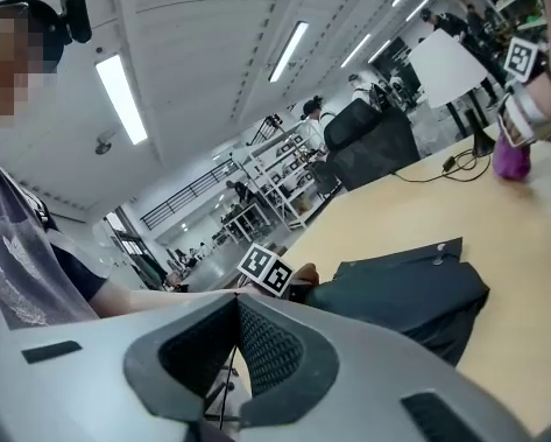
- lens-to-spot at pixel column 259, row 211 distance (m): 3.95
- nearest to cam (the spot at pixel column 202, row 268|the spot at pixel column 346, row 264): spot at pixel column 346, row 264
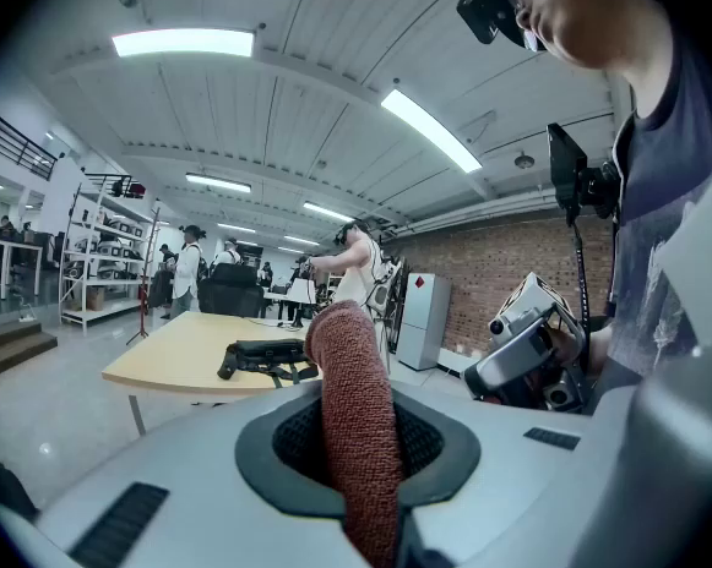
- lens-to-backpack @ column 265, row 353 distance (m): 0.66
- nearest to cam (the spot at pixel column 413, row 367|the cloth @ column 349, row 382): cloth @ column 349, row 382
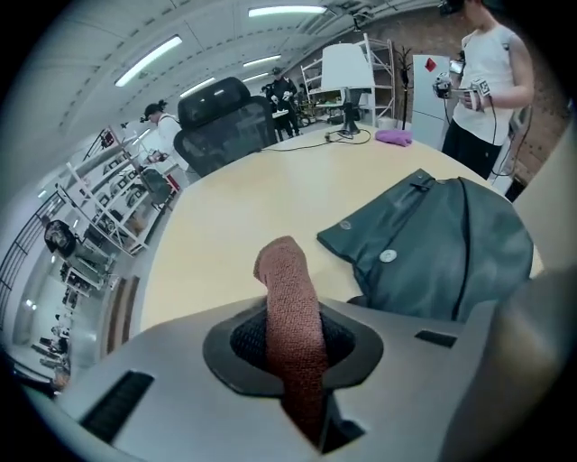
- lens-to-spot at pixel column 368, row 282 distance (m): 0.14
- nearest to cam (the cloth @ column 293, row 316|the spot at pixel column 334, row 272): cloth @ column 293, row 316
